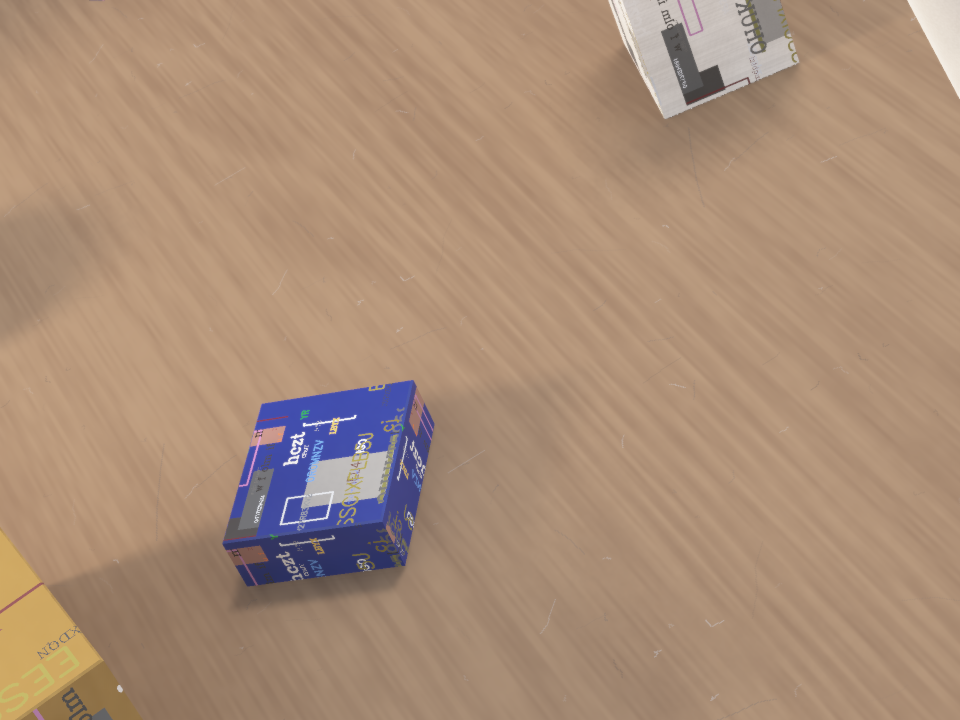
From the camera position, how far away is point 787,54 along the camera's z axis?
111.7 centimetres

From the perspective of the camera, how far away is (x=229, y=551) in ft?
3.191

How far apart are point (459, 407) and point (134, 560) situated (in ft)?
0.493

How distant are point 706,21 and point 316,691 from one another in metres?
0.363

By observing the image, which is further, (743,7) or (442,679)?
(743,7)

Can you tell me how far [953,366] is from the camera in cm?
94.5

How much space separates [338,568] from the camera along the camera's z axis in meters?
0.971

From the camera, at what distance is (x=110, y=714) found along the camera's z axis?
860 millimetres

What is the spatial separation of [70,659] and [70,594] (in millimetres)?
170

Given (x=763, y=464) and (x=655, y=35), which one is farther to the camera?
(x=655, y=35)

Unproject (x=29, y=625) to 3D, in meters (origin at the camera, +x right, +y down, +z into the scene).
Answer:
(-0.161, 0.095, 0.873)

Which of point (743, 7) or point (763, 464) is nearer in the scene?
point (763, 464)

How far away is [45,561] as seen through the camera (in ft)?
3.417

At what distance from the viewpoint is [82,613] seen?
1009 mm

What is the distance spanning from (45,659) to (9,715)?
2.5 cm

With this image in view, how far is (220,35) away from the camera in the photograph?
131.5 cm

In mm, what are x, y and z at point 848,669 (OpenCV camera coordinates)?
(129, 108, 853)

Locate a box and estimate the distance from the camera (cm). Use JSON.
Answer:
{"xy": [330, 484], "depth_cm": 97.3}
